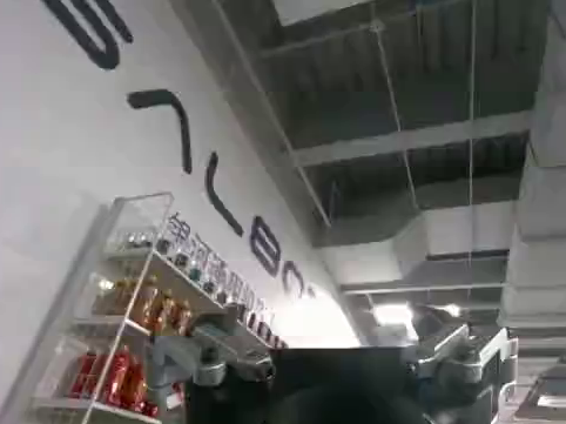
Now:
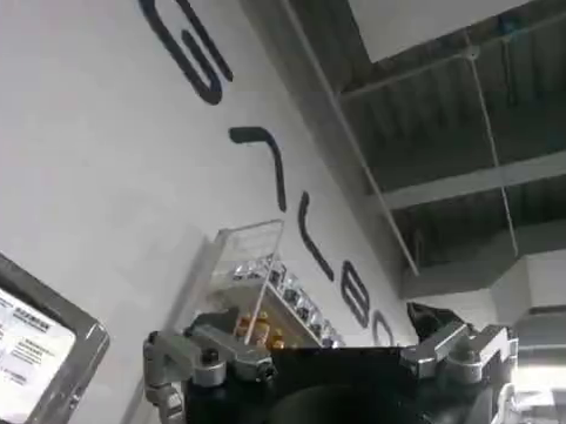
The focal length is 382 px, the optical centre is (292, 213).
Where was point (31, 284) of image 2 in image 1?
out of view
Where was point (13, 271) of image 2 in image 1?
out of view
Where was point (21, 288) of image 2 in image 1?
out of view
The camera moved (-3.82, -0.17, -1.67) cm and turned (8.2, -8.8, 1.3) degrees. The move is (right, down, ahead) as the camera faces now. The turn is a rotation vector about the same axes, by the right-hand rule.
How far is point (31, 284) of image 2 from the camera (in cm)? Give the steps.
Match in image 1: out of view, so can't triangulate
Depth by eye ≈ 23.0 cm
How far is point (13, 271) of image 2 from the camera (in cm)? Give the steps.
Match in image 1: out of view, so can't triangulate
Depth by eye ≈ 22.4 cm
